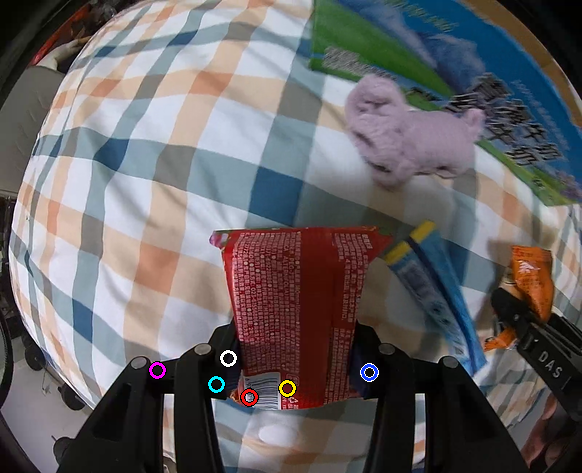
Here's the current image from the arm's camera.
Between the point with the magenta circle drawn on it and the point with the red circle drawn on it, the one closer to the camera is the point with the magenta circle drawn on it.
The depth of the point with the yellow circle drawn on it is 0.091 m.
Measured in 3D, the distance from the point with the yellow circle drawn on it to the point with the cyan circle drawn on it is 0.040 m.
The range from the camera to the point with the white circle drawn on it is 0.079 m.
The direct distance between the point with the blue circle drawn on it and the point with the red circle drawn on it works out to 0.064 m.
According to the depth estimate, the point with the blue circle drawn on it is 0.069 m from the camera.
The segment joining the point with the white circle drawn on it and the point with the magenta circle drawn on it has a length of 0.031 m.
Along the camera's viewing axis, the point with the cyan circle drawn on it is 0.065 m out.
